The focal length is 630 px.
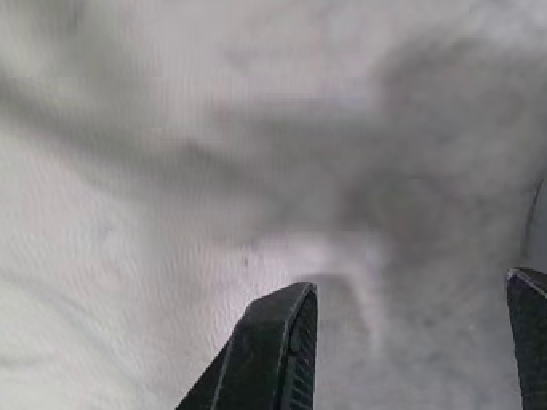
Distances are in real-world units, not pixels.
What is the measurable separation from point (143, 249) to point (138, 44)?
3.4 centimetres

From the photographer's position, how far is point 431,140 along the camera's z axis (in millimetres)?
121

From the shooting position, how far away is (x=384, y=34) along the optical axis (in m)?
0.119

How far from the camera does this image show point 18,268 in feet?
0.355

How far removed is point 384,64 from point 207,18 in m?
0.033

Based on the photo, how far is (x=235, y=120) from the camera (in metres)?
0.114

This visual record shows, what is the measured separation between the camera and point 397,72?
11.9cm

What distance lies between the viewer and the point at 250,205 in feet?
0.376

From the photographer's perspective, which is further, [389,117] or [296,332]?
[389,117]

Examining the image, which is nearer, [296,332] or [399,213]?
[296,332]

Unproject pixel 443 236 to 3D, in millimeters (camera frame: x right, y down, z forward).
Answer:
(34, 6, 122)

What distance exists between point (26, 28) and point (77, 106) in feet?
0.046

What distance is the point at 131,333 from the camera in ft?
0.366

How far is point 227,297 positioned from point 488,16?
74mm

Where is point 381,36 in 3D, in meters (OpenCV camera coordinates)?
(0.020, -0.031, 0.118)

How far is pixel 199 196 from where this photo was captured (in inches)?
4.45

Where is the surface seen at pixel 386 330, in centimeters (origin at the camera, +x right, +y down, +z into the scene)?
(2.2, 2.5, 12.0)

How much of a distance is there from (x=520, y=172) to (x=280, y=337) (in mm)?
73

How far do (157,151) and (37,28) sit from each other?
0.026 meters

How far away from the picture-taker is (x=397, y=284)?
0.395ft
